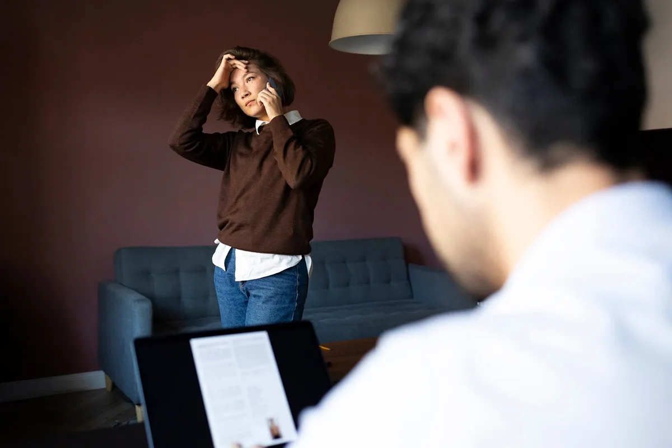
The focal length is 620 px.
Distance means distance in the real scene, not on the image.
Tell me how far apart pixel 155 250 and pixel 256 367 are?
9.03ft

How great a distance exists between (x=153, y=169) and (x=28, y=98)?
748 mm

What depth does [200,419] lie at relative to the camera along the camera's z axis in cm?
81

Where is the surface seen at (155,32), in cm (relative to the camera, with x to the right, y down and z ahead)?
(-105, -112, 362)

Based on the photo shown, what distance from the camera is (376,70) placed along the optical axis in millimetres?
506

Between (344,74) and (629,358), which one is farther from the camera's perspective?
(344,74)

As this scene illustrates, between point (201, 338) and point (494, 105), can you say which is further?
point (201, 338)

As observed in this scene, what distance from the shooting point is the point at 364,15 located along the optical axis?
2105 millimetres

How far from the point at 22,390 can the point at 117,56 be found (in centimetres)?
191

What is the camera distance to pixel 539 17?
388mm

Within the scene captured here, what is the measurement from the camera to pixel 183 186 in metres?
3.74

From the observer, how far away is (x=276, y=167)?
1.78 m

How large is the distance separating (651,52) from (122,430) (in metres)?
4.04

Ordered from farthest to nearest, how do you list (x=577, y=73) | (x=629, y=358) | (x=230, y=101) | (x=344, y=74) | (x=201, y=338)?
(x=344, y=74) → (x=230, y=101) → (x=201, y=338) → (x=577, y=73) → (x=629, y=358)

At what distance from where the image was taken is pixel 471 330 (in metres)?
0.35

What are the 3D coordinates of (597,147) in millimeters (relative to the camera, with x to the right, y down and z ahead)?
(170, -50, 404)

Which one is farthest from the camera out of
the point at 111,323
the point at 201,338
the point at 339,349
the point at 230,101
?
the point at 111,323

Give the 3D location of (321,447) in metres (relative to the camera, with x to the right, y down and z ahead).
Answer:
(-0.01, 0.13, 0.36)

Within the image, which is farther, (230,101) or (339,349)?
(339,349)

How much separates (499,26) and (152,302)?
3.23 metres

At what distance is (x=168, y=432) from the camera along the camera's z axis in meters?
0.81

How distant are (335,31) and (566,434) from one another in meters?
2.07

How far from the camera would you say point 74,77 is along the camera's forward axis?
344 cm
